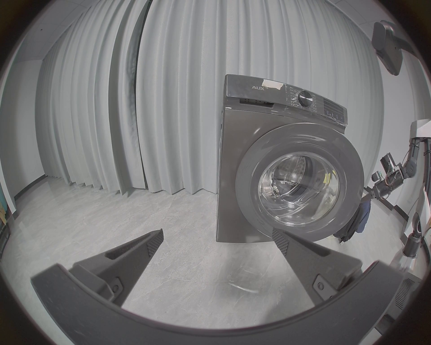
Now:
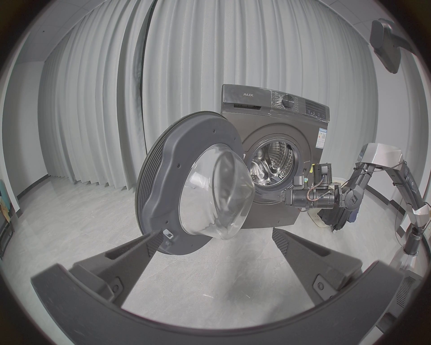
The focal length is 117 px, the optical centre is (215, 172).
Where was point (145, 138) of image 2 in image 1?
[138, 139]
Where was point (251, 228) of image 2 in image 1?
[255, 243]
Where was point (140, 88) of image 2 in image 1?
[134, 85]
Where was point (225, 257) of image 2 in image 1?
[226, 276]
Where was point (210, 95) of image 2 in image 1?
[211, 91]
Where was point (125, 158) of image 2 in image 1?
[118, 161]
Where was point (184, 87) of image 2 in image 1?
[181, 83]
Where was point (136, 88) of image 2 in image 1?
[130, 85]
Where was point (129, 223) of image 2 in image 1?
[121, 233]
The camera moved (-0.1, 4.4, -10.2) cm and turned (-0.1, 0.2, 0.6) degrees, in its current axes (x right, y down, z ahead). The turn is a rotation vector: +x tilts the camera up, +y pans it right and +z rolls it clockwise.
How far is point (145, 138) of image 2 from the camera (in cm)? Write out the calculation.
Match in image 1: (138, 139)
Lens distortion: too large to triangulate
Depth ≈ 97.1 cm
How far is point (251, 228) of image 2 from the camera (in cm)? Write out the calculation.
Match in image 1: (255, 243)
Lens distortion: too large to triangulate
Depth ≈ 75.1 cm
